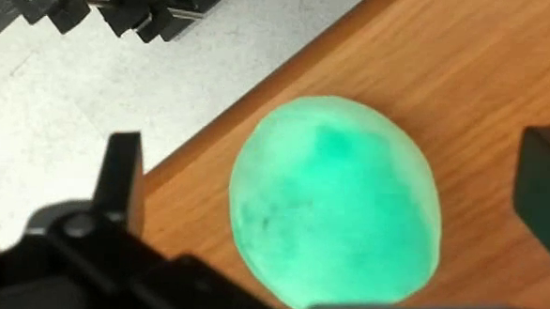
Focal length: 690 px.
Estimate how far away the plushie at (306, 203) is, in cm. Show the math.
Physical size: about 6.9 cm
Edge pixels: (229, 210), (437, 192)
Size in the image = sqrt((437 - 229)^2 + (210 - 192)^2) = 209 px
Distance = focal length * physical size / size in the image = 690 * 6.9 / 209 = 22.8 cm
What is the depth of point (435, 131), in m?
0.242
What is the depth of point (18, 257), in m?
0.114
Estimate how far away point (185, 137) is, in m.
1.099
